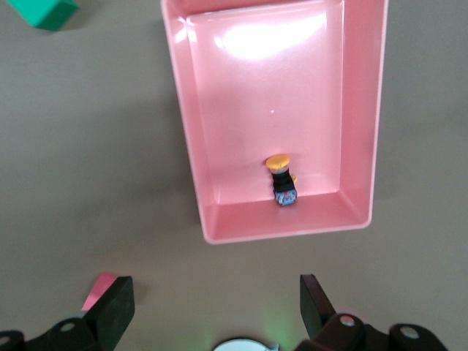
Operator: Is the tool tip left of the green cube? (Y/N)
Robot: N
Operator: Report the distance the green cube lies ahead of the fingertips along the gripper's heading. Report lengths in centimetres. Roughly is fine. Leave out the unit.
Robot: 22
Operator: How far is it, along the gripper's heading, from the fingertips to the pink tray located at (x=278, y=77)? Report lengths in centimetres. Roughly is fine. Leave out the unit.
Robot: 28
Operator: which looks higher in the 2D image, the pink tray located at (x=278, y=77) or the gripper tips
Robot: the pink tray located at (x=278, y=77)
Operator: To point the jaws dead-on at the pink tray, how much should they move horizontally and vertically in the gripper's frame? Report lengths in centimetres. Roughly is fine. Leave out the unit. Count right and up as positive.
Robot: (8, 18)
